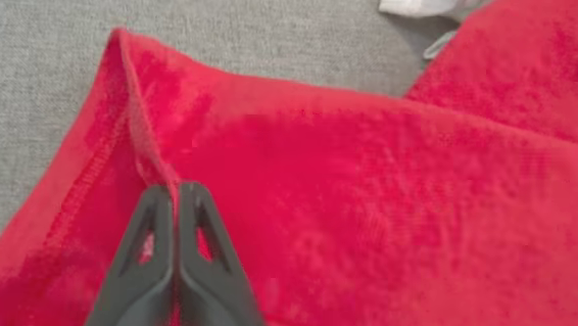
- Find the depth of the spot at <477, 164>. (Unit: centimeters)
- ~13.5 centimeters
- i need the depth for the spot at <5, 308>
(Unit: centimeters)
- ~11.2 centimeters
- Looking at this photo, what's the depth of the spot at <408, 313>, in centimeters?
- ~11.9 centimeters
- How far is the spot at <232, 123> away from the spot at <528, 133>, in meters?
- ~0.073 meters
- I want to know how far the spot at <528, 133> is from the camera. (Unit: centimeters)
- ~14.0 centimeters
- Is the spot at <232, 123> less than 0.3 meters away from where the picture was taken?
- yes
